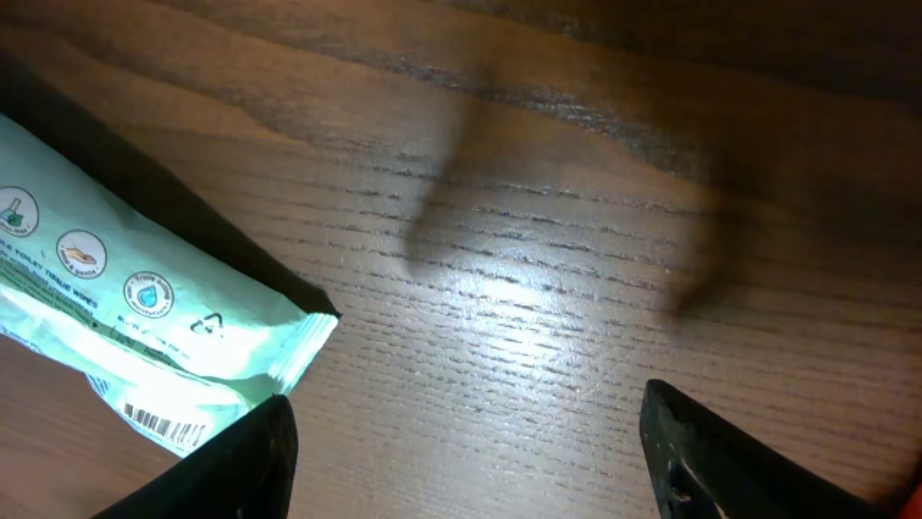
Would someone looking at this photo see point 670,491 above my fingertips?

no

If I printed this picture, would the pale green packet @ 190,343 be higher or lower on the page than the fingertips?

higher

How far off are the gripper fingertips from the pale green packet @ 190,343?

approx. 7.6 centimeters

